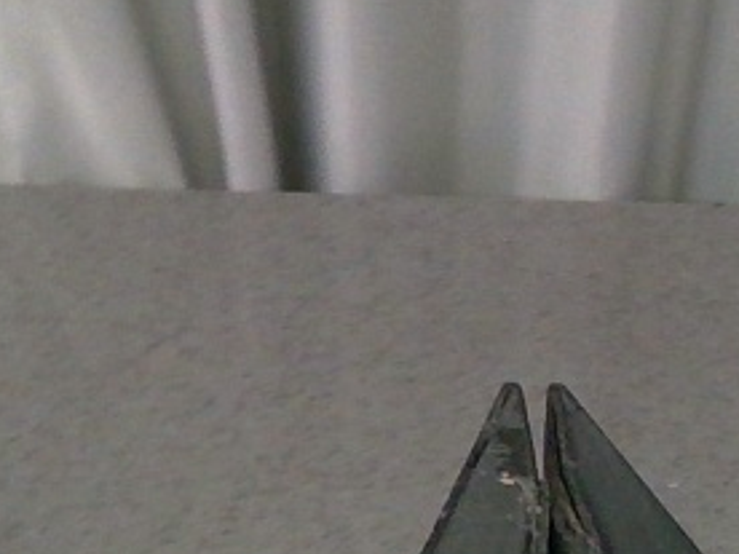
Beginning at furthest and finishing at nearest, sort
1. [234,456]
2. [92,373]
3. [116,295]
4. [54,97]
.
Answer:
1. [54,97]
2. [116,295]
3. [92,373]
4. [234,456]

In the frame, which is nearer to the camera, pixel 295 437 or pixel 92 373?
pixel 295 437

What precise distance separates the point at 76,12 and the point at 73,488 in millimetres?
245

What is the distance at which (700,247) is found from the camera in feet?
1.850

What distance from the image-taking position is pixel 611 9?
1.750ft

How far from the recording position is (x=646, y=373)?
490 millimetres

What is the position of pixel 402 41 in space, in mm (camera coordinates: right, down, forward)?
(18, -129, 572)

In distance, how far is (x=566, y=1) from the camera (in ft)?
1.784

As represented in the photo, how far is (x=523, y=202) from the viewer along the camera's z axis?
1.984 feet

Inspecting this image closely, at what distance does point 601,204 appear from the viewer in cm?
59.9

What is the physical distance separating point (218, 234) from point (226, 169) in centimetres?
6.1

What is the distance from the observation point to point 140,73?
0.580 metres

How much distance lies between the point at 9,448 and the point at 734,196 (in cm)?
41.9

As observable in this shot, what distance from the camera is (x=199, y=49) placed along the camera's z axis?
585 mm

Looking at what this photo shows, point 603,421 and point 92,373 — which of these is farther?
point 92,373

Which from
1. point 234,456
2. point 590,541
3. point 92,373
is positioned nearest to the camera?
point 590,541

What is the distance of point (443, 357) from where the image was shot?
50.2 centimetres

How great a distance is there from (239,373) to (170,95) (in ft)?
0.618

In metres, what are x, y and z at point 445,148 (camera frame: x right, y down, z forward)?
(0.046, -0.078, 0.634)

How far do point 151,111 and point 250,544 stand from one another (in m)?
0.272

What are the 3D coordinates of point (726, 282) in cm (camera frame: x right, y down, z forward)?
(18.3, 0.2, 54.0)

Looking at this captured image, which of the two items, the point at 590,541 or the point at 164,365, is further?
the point at 164,365

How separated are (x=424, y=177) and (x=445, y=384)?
187 mm
